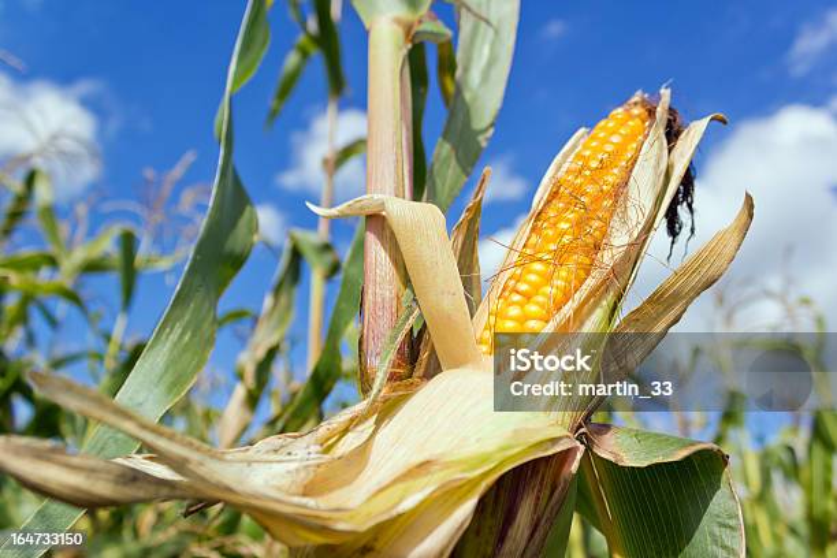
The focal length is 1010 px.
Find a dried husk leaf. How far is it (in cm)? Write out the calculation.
Pixel: (465, 266)
Edge pixels: (430, 375), (490, 170)
Size in the image = sqrt((490 - 430)^2 + (375 - 170)^2) = 214 px
True size: about 12.0 cm
Distance from the camera = focal length * true size / size in the image = 1010 * 12.0 / 214 = 56.6 cm
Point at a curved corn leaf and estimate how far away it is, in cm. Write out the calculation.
Pixel: (271, 331)
Edge pixels: (222, 446), (312, 233)
Size in the image = sqrt((312 - 222)^2 + (446 - 233)^2) = 231 px
True size: about 23.9 cm
Distance from the camera = focal length * true size / size in the image = 1010 * 23.9 / 231 = 104.5 cm
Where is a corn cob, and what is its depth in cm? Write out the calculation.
Pixel: (569, 224)
Edge pixels: (490, 353), (643, 96)
Size in the image = sqrt((643 - 490)^2 + (353 - 96)^2) = 299 px
True size: about 17.1 cm
Distance from the camera = focal length * true size / size in the image = 1010 * 17.1 / 299 = 57.8 cm
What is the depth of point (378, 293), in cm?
52.6
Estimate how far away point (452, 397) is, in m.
0.477
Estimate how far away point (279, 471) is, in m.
0.438
